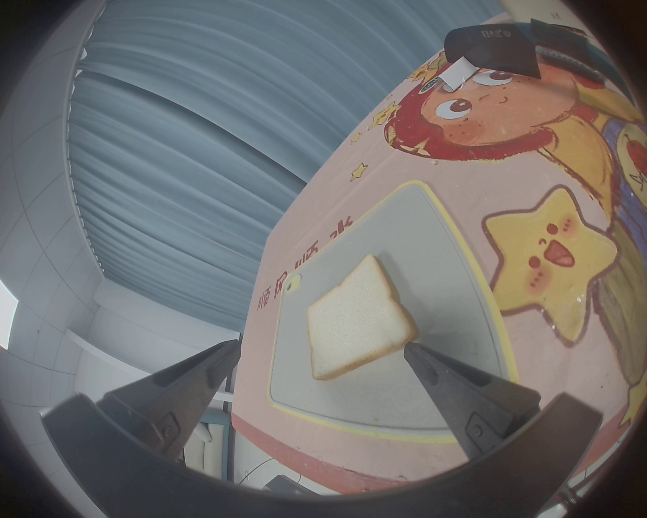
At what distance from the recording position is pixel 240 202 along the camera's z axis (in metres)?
1.06

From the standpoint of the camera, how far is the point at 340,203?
0.866 ft

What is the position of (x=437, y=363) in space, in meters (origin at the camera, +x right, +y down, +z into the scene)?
(0.053, 0.049, 0.065)

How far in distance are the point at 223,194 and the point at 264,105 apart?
1.964 feet

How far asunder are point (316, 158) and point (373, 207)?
855 mm

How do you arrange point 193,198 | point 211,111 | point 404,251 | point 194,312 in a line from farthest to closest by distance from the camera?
point 194,312
point 193,198
point 211,111
point 404,251

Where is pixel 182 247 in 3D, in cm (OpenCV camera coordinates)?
(-127.5, -10.8, 133.9)

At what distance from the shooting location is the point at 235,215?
1.14 meters

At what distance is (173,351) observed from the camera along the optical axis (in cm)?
214.5

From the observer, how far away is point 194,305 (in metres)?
2.19

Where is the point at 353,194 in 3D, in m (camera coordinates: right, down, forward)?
(0.045, -0.093, 0.243)

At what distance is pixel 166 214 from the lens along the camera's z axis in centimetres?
107.6

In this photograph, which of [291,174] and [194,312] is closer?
[291,174]

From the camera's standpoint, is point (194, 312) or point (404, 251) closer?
point (404, 251)

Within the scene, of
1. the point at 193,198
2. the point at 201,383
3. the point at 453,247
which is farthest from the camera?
the point at 193,198

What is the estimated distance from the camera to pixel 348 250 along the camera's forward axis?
193 millimetres

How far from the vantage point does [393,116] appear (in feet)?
0.81

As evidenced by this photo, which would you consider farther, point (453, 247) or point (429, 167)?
point (429, 167)

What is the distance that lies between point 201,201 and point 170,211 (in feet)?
1.11

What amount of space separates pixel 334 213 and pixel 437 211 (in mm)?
166

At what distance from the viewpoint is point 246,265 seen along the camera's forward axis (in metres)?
1.55

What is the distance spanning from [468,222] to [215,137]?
43.71 inches

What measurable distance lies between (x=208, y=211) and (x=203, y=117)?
25.59 inches
